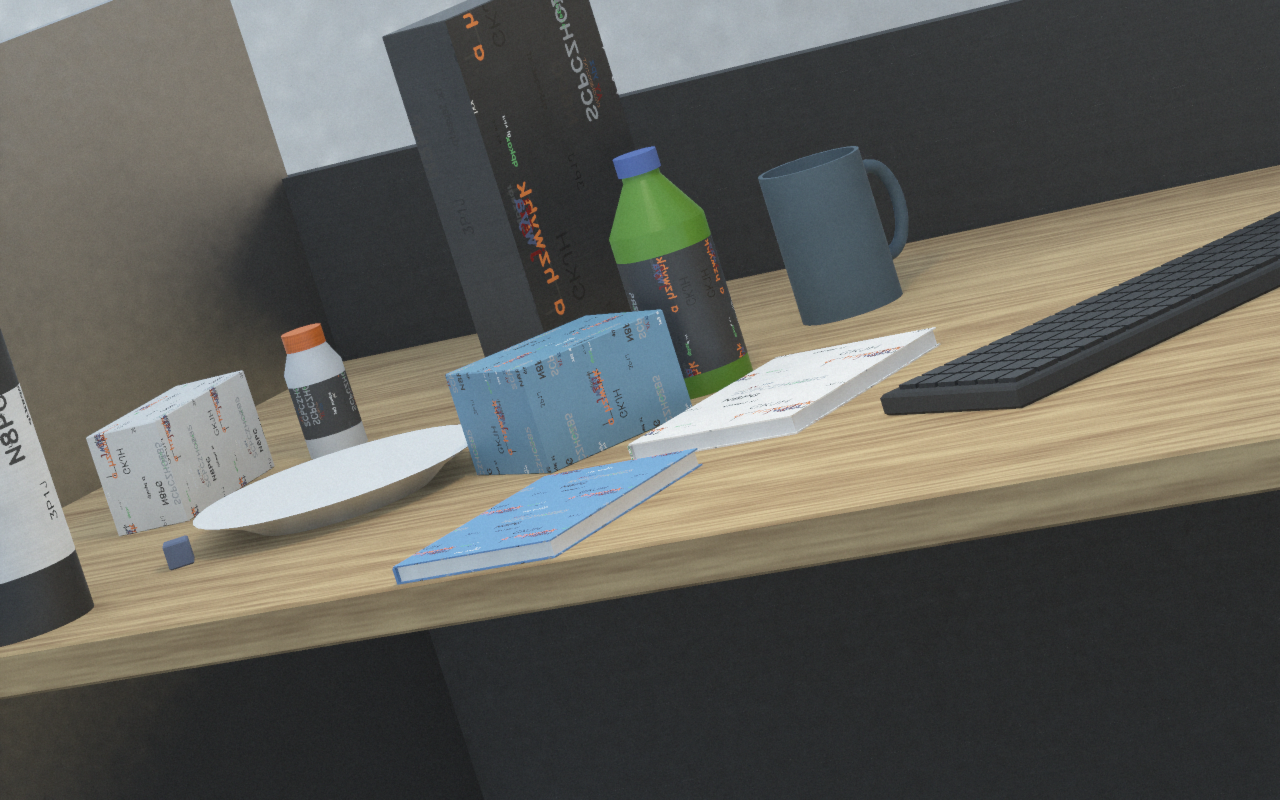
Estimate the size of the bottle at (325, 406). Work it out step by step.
Real size ~ 9.3 cm
Endpoints: (300, 328), (339, 450)
Size in pixels = sqrt((339 - 300)**2 + (450 - 328)**2) = 128 px
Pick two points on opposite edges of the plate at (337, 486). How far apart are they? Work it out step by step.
Real size ~ 18.3 cm
Endpoints: (209, 529), (466, 444)
Size in pixels = sqrt((466 - 209)**2 + (529 - 444)**2) = 271 px
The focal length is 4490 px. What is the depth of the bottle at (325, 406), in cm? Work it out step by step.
Depth = focal length * real size / size in pixels = 4490 * 9.3 / 128 = 326.2 cm
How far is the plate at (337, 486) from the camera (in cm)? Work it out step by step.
Depth = focal length * real size / size in pixels = 4490 * 18.3 / 271 = 303.2 cm
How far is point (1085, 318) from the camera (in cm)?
276.8
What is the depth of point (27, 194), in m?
3.426
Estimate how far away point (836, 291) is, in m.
3.139
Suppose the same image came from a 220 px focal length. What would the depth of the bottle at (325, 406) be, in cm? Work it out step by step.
Depth = focal length * real size / size in pixels = 220 * 9.3 / 128 = 16.0 cm
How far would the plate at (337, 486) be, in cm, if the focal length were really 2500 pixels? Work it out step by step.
Depth = focal length * real size / size in pixels = 2500 * 18.3 / 271 = 168.8 cm
